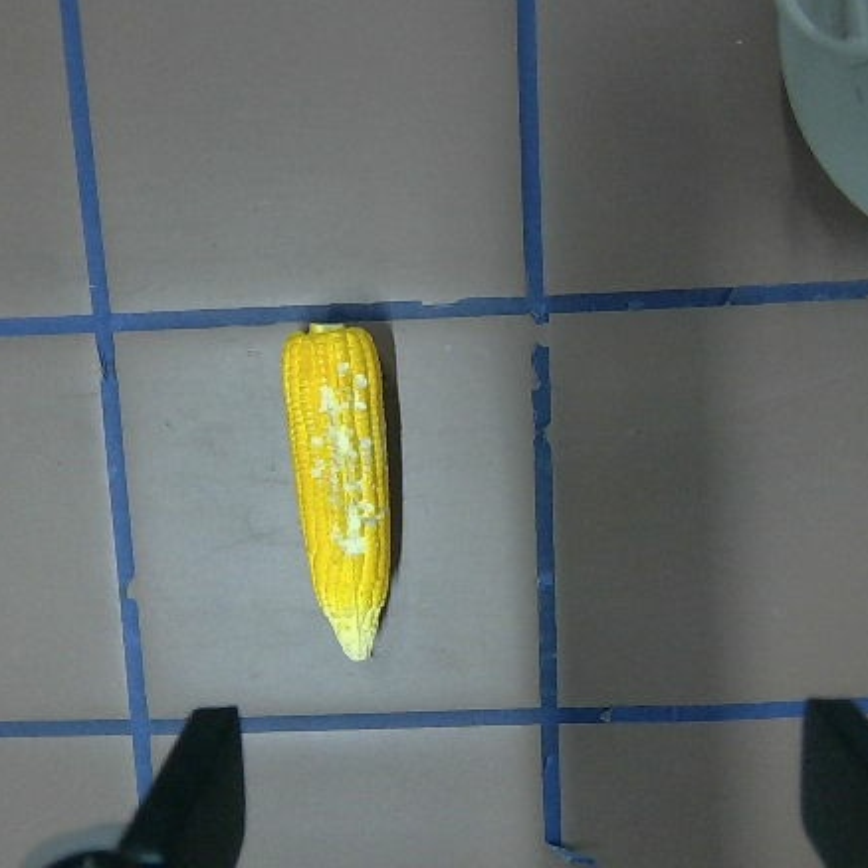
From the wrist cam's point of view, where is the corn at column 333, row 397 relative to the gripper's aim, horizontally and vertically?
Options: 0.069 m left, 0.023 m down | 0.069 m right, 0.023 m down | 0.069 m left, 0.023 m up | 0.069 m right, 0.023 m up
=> 0.069 m left, 0.023 m up
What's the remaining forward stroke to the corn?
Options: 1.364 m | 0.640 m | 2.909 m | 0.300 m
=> 0.300 m
